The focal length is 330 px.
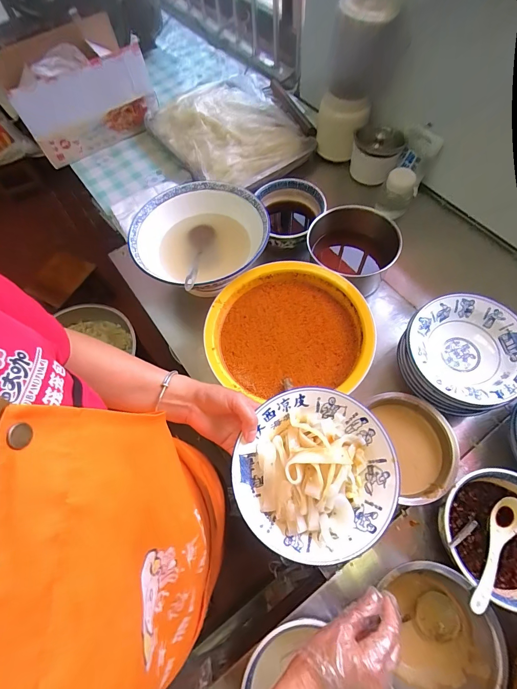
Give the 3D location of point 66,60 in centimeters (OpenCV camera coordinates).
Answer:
(-52.4, -77.4, 90.1)

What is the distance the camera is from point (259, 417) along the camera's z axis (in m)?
0.44

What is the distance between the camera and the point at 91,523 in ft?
0.67

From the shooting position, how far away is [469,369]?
23.50 inches

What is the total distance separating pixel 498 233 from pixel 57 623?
3.518ft

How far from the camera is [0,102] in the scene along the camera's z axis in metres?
1.63

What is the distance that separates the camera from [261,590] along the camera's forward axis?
3.588ft

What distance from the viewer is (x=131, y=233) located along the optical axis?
0.71m

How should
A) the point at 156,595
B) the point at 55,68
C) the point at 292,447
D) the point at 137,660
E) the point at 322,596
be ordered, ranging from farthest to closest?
the point at 55,68 → the point at 322,596 → the point at 292,447 → the point at 156,595 → the point at 137,660

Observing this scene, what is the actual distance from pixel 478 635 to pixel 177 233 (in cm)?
93.2

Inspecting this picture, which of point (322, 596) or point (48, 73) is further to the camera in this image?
point (48, 73)

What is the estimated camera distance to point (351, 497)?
0.41 meters

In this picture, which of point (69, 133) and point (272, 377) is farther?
point (69, 133)

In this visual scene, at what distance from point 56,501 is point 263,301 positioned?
53.7 centimetres

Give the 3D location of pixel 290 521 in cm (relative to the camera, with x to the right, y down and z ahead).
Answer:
(3.8, 20.8, 38.9)

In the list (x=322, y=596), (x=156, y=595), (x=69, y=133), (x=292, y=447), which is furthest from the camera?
(x=69, y=133)

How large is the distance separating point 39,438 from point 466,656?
0.64 meters

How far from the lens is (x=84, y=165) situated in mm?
1026

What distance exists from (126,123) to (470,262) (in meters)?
1.15

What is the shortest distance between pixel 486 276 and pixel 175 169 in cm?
99.1

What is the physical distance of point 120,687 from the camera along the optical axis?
202mm

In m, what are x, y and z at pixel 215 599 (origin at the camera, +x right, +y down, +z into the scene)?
(-0.148, 0.874, 1.134)

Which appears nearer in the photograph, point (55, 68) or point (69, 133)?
point (55, 68)
